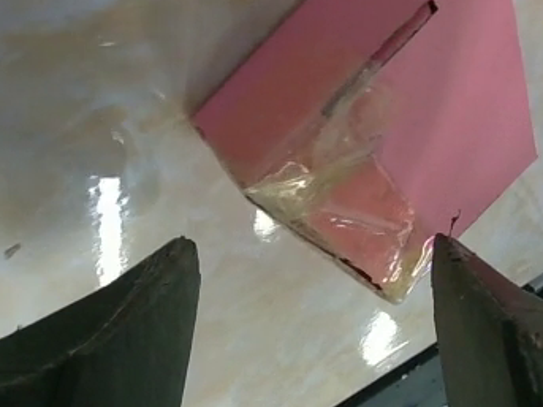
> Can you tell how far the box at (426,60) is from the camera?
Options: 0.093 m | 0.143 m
0.143 m
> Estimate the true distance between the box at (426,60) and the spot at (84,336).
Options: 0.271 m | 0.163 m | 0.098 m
0.098 m
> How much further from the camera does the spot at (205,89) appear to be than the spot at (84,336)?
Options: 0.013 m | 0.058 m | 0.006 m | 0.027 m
0.058 m
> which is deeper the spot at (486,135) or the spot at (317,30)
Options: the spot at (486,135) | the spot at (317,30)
the spot at (486,135)
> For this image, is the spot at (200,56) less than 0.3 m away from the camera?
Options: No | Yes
Yes
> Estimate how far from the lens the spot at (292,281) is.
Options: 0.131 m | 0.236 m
0.236 m
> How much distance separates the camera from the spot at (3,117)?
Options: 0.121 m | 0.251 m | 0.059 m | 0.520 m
0.121 m
